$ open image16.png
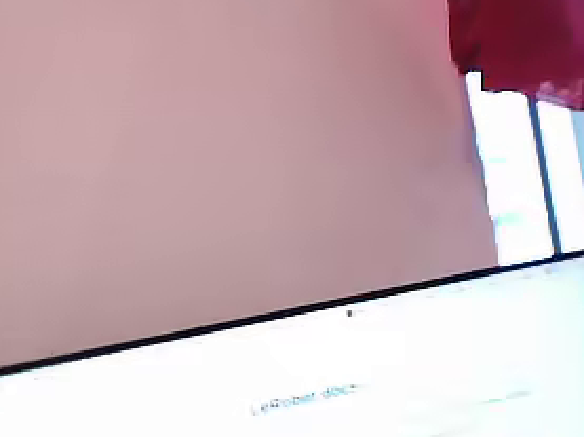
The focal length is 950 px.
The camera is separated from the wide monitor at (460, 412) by 62.5 cm.
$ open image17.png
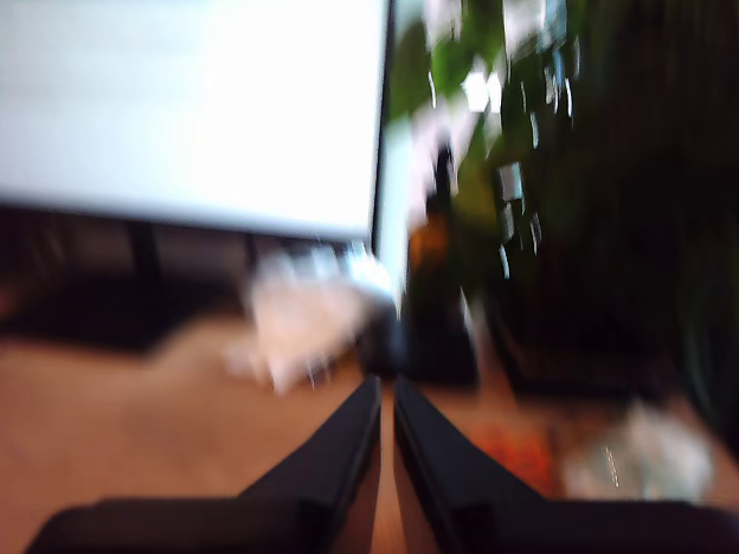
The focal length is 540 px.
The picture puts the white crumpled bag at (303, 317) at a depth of 46.0 cm.
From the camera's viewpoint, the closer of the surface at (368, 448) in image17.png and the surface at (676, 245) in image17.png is the surface at (368, 448) in image17.png.
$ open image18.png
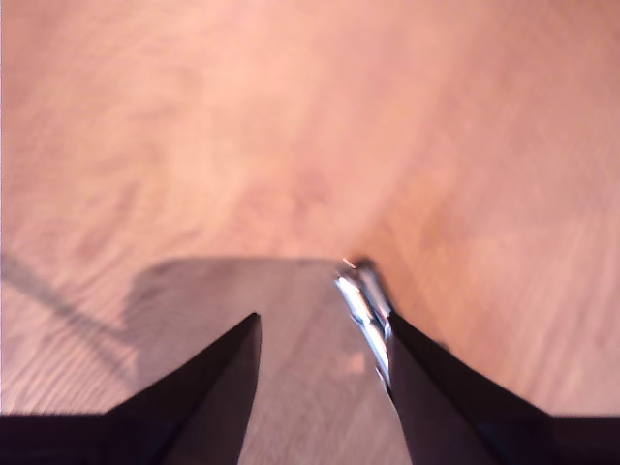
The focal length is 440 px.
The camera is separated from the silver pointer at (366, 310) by 16.5 cm.
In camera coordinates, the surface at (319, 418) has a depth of 17.5 cm.
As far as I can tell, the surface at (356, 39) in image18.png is 14.6 cm from the camera.
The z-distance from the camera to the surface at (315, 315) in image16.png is 60.9 cm.
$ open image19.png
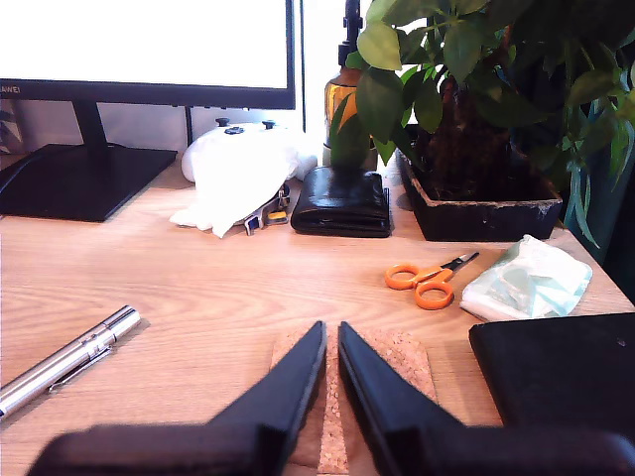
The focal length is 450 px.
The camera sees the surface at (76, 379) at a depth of 27.6 cm.
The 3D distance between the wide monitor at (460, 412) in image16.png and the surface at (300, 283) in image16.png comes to 17.4 cm.
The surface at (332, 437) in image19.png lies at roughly 24.1 cm from the camera.
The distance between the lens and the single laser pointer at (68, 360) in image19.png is 27.2 cm.
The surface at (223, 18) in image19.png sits 37.7 cm from the camera.
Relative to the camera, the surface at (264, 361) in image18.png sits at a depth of 16.5 cm.
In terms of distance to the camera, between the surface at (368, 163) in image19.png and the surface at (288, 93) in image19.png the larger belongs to the surface at (368, 163) in image19.png.
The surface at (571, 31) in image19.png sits 37.8 cm from the camera.
